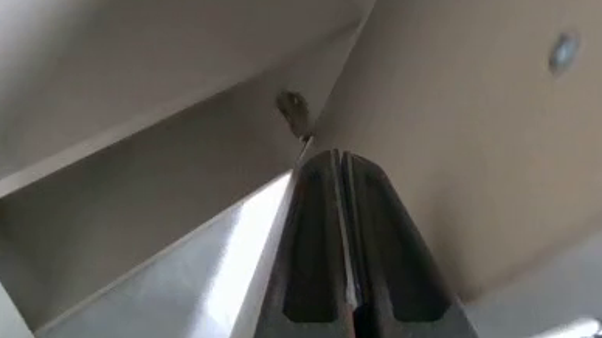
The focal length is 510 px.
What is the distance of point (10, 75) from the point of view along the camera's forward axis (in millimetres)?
355

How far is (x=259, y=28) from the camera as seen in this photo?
1.515 ft

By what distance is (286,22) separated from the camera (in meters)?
0.47

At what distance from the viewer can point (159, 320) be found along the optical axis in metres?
0.70

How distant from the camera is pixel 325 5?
50.7 cm

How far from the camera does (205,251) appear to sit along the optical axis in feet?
2.54

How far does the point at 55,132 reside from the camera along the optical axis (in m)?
0.35
